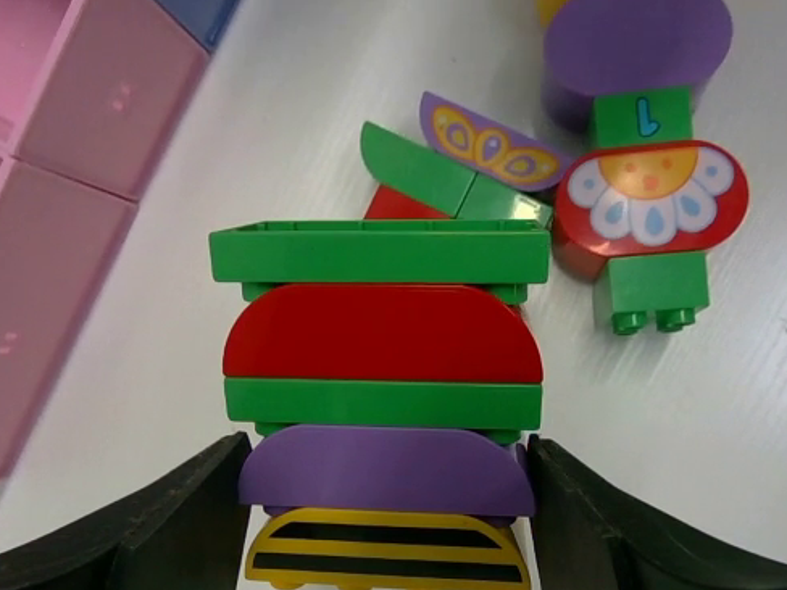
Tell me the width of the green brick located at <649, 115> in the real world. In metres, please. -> I'd put it at 0.018 meters.
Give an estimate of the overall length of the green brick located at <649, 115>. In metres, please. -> Best guess, 0.033 meters.
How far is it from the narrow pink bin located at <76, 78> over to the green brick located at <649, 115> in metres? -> Straight line: 0.200 meters.
